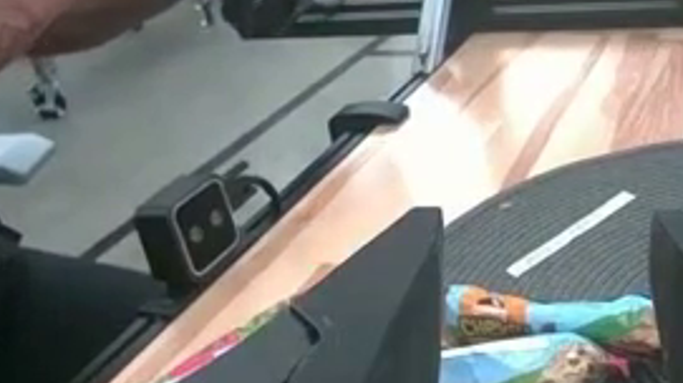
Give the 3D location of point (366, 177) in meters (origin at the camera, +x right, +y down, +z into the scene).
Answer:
(0.018, -0.010, 0.557)

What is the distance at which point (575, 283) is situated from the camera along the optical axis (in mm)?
397

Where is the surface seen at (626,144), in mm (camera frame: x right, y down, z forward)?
(188, -30, 522)

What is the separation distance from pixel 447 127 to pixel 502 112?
45mm

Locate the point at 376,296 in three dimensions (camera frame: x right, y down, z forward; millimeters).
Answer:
(4, 10, 80)

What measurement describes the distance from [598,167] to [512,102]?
146 mm

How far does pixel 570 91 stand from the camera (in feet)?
2.035

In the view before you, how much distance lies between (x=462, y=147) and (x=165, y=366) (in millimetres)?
252

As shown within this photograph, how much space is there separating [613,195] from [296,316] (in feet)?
1.373

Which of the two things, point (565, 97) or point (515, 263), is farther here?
point (565, 97)

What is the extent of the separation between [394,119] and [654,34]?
0.264 metres

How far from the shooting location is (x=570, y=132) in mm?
559

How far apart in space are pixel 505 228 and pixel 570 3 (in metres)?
0.390

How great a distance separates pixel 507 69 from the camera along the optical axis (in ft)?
2.278

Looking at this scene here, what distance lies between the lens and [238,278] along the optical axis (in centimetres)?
47.1

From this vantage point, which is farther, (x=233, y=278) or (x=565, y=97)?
(x=565, y=97)

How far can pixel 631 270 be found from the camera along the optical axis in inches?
15.53

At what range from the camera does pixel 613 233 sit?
0.428 metres

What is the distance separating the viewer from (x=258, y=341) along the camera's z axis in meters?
0.073

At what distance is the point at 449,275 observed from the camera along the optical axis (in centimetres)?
42.4
